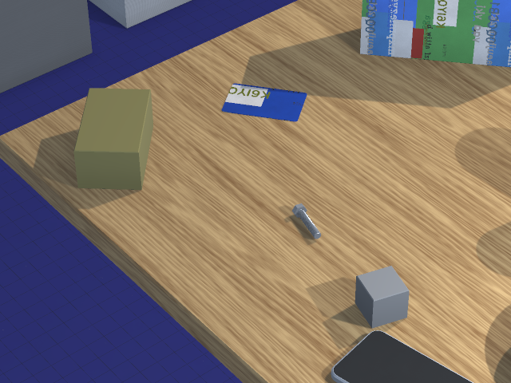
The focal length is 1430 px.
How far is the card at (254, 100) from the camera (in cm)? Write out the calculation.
Actual size ≈ 8.6 cm
Edge pixels: (227, 97), (302, 107)
Size in pixels = √((302 − 227)² + (107 − 97)²) = 76 px
Distance from the camera = focal length × actual size / size in pixels = 1430 × 8.6 / 76 = 161.8 cm
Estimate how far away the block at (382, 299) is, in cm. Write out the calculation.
Actual size ≈ 5.0 cm
Edge pixels: (374, 270), (390, 322)
Size in pixels = √((390 − 374)² + (322 − 270)²) = 54 px
Distance from the camera = focal length × actual size / size in pixels = 1430 × 5.0 / 54 = 132.4 cm
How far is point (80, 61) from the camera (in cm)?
329.2
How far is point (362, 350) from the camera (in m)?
1.291
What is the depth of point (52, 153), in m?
1.527
